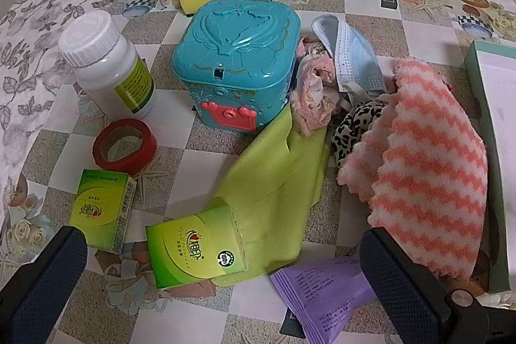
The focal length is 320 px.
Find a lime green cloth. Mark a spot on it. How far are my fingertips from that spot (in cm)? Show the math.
Where the fingertips would meet: at (220, 220), depth ≈ 13.1 cm
Lime green cloth: at (270, 189), depth ≈ 23.8 cm
Ahead = object depth − fingertip depth = 23.8 − 13.1 = 10.7 cm
Right of the fingertips ≈ 3.7 cm
Down from the fingertips ≈ 0.5 cm
Straight-line distance = √(ahead² + right² + down²) = √(10.7² + 3.7² + 0.5²) = 11.3 cm
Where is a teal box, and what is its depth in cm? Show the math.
Location: (235, 54)
Opposite edges: (174, 53), (292, 71)
Span in the image = √((292 − 174)² + (71 − 53)²) = 119 px
Physical span ≈ 8.0 cm
Depth = focal length × physical span / span in the image = 320 × 8.0 / 119 = 21.5 cm
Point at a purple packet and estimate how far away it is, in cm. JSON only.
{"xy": [320, 291], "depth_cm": 17.3}
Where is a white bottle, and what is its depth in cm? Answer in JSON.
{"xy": [110, 68], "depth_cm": 24.3}
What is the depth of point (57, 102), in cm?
34.2
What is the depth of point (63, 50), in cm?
22.2
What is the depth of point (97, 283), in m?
0.230
